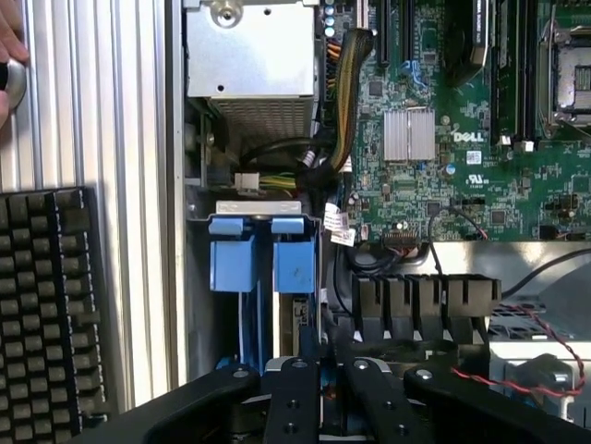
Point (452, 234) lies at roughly 32.6cm from the camera.
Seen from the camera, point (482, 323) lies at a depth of 25.1cm.
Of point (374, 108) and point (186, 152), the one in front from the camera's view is point (186, 152).
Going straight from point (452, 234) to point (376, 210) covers 7.2cm.
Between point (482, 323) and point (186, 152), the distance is 22.4cm.
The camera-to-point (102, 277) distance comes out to 34.6cm.
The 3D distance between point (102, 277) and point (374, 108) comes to 29.9cm.
